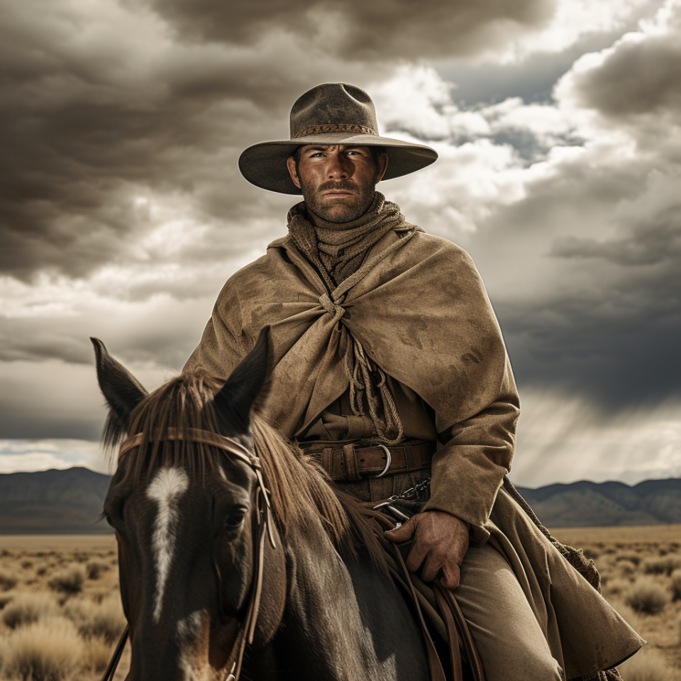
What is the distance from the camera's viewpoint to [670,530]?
75062 millimetres

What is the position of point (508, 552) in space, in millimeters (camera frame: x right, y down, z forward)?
(837, 1056, 3260)

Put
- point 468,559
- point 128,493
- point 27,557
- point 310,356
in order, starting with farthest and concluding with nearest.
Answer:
point 27,557 → point 310,356 → point 468,559 → point 128,493

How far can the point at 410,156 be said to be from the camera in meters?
4.71

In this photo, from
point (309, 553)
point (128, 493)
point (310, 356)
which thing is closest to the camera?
point (128, 493)

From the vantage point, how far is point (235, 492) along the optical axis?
1.95 m

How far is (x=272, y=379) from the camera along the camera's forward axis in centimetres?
227

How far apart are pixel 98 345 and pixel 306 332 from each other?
5.16ft

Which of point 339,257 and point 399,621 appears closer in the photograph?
point 399,621

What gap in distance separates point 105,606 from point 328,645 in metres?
15.4

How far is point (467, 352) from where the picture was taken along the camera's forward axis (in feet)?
11.9

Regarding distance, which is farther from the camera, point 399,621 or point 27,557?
point 27,557

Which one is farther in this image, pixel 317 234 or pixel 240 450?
pixel 317 234

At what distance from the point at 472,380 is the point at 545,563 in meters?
1.02

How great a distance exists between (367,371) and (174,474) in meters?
1.88

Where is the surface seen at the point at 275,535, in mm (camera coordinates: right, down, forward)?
(-218, 658, 2207)

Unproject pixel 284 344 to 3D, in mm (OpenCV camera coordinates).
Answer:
(-331, 23, 3854)

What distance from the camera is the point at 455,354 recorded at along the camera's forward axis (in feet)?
11.9

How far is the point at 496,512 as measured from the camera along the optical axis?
11.4 feet

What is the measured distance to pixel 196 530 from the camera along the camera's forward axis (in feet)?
6.16

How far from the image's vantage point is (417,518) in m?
3.07

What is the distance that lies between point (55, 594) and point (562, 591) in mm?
19812

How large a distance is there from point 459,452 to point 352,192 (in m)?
1.80
